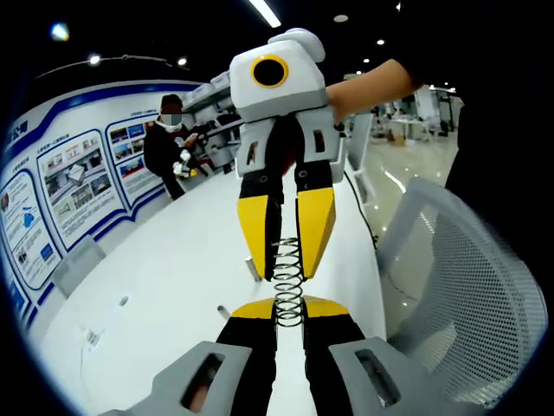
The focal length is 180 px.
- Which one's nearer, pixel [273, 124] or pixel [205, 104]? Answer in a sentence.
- Pixel [273, 124] is the nearer one.
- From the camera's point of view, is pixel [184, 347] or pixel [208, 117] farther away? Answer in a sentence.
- Pixel [208, 117] lies farther out.
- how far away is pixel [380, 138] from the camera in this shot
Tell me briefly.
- Roughly 4.16 meters.
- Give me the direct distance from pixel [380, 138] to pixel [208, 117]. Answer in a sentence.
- I'd say 4.22 meters.
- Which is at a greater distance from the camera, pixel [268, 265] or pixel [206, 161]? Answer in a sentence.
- That would be pixel [206, 161].
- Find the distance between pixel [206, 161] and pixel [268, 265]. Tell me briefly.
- Roughly 2.56 meters in a straight line.
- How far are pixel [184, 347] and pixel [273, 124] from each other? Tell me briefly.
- Best guess: 0.35 meters.
